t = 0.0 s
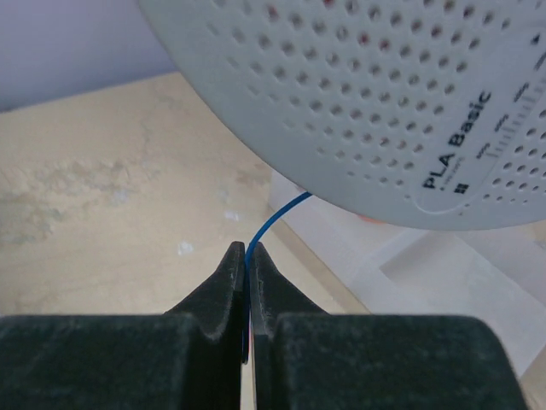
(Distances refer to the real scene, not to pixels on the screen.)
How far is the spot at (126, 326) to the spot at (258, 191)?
436mm.
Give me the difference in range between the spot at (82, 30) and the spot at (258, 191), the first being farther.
75mm.
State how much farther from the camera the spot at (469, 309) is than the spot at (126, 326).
363mm.
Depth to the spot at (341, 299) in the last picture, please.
381mm.
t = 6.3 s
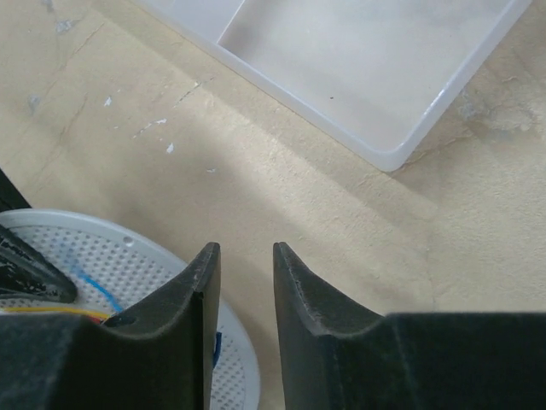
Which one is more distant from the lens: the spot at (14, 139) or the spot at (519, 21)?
The spot at (14, 139).
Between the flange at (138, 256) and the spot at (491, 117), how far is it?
192mm.
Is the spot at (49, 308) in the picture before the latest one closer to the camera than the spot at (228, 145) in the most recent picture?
No.
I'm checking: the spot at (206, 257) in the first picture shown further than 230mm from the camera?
Yes.
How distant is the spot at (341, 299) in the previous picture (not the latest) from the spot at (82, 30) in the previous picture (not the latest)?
533mm.
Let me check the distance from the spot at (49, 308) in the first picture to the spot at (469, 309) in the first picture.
419mm.
